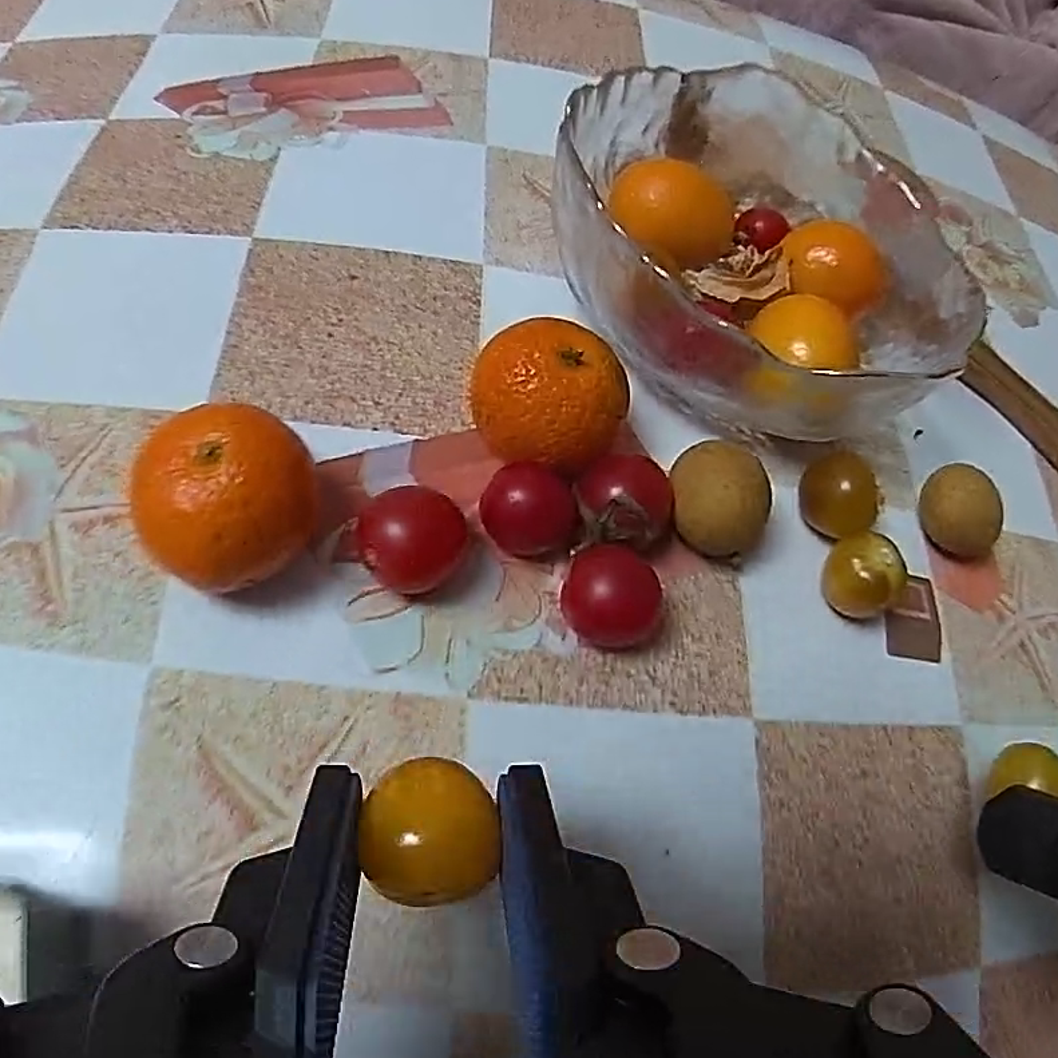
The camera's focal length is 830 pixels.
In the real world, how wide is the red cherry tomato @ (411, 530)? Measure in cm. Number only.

2.2

